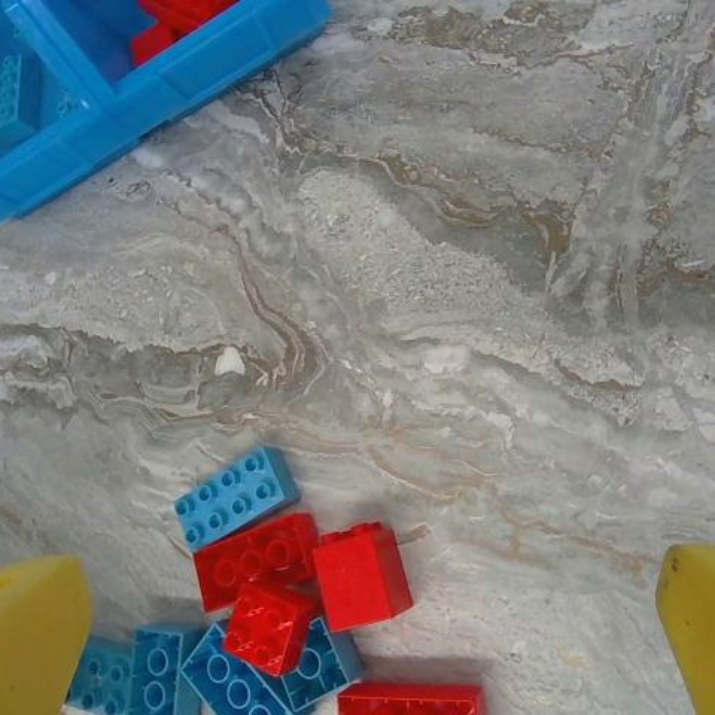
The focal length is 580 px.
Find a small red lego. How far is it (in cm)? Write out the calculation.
Pixel: (362, 581)
Edges: (349, 530), (372, 621)
Apparent span = √((372 − 349)² + (621 − 530)²) = 94 px
True span ≈ 4.1 cm
Distance = focal length × true span ÷ apparent span = 580 × 4.1 ÷ 94 = 25.3 cm
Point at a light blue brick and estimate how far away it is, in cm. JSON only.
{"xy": [99, 691], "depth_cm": 31.0}
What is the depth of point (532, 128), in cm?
31.6
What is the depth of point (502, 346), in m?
0.295
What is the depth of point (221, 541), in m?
0.303
